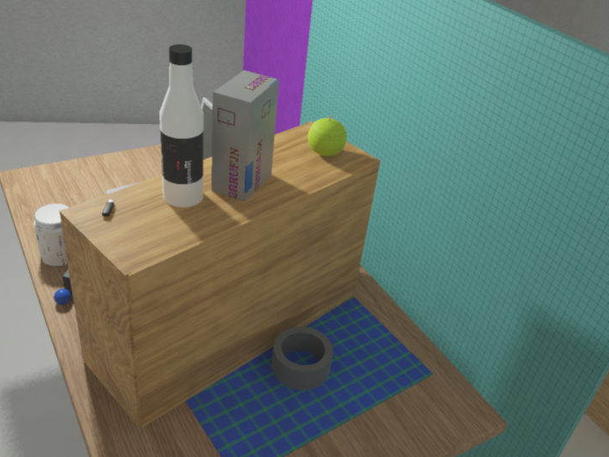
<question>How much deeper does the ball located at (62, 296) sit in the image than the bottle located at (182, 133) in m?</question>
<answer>0.307</answer>
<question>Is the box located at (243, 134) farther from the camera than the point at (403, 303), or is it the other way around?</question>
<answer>point at (403, 303)</answer>
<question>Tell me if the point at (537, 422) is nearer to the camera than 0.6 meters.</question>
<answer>no</answer>
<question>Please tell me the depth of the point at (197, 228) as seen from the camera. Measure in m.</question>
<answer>0.895</answer>
